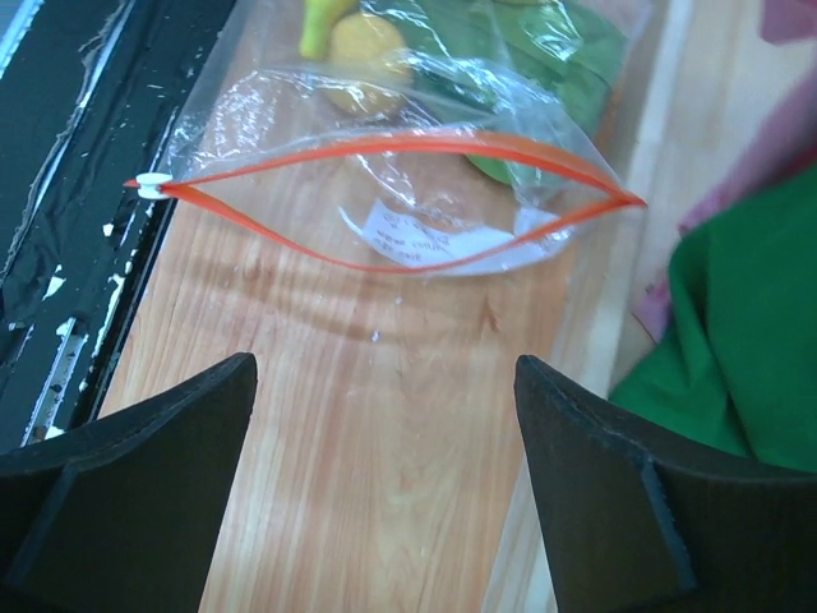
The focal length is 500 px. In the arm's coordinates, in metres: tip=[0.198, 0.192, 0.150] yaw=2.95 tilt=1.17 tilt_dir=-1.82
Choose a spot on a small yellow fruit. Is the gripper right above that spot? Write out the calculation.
Small yellow fruit: pixel (367, 45)
Spot straight below the gripper: (356, 409)
Gap right in the picture ~ -0.005 m (as if seen from straight overhead; perspective puts the point's pixel right of the landing spot)
Gap up in the picture ~ 0.205 m
Picture right, in the arm's axes = (cos(yaw), sin(yaw)) = (cos(2.95), sin(2.95)) = (-0.982, 0.190)
Picture up, in the arm's axes = (-sin(yaw), cos(yaw)) = (-0.190, -0.982)
Move = gap right * picture right + gap up * picture up = -0.005 * (-0.982, 0.190) + 0.205 * (-0.190, -0.982) = (-0.034, -0.202) m
Goal = tip + move = (0.198, 0.192) + (-0.034, -0.202) = (0.164, -0.010) m
Length of the move = sqrt((-0.034)**2 + (-0.202)**2) = 0.205 m
Lined up (within 0.02 m)? 0.205 >= 0.02, so no
